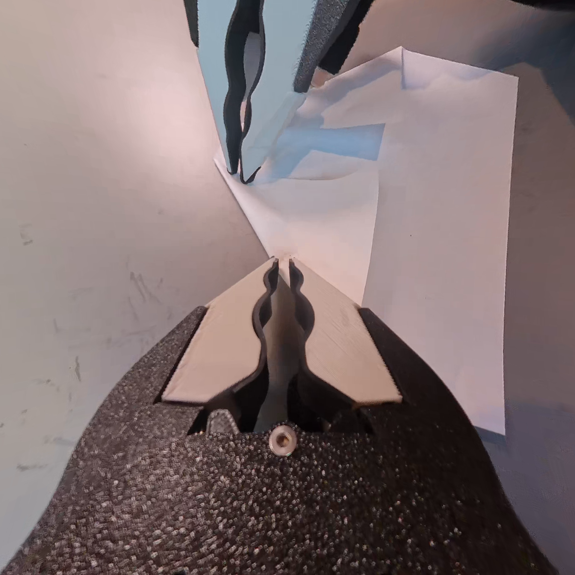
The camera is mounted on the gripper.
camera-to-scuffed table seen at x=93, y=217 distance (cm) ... 16.7
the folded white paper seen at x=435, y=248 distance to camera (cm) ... 16.7
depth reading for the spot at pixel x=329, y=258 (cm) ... 16.4
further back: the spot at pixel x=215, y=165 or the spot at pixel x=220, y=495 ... spot at pixel x=215, y=165
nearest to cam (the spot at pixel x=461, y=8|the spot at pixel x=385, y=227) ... spot at pixel x=385, y=227
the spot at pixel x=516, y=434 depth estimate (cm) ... 14.0
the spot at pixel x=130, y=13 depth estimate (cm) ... 21.5
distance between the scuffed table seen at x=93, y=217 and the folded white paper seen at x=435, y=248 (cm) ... 23.8
